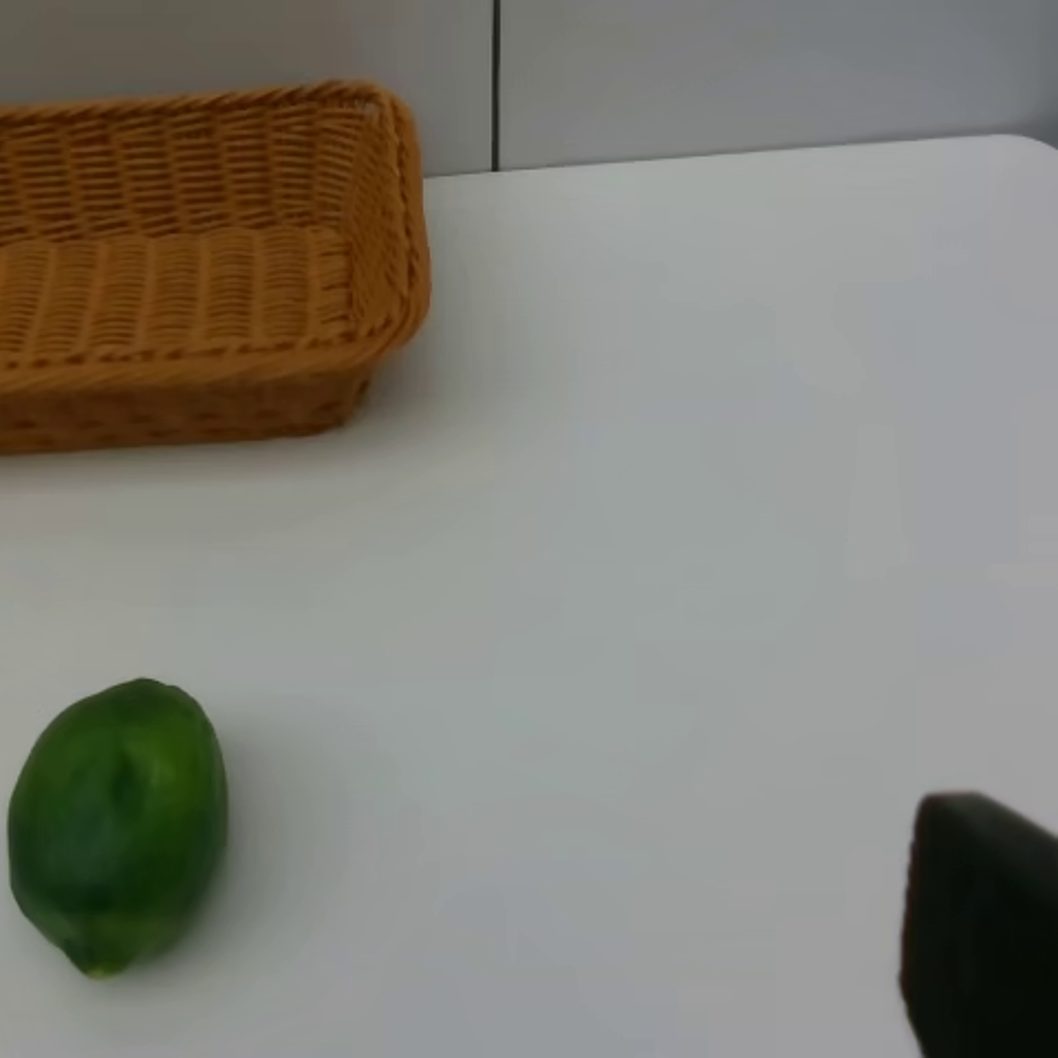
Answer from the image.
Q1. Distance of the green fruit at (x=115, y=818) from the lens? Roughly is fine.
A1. 37 centimetres.

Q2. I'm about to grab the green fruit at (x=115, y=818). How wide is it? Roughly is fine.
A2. 6 centimetres.

